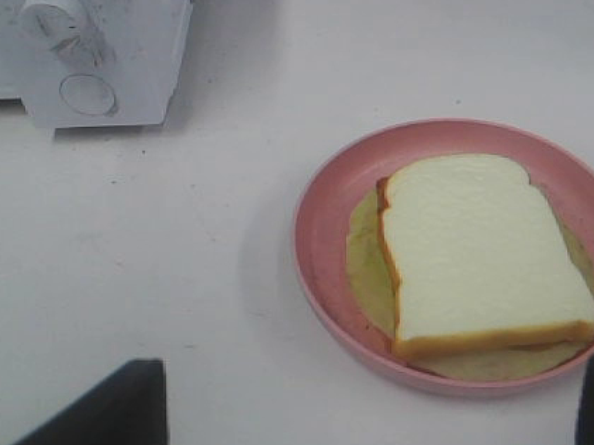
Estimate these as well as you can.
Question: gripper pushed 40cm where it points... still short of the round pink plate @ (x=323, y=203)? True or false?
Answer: false

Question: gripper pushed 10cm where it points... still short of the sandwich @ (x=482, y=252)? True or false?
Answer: true

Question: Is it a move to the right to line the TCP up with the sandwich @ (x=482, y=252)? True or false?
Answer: true

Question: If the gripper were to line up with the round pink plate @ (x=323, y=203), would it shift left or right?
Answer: left

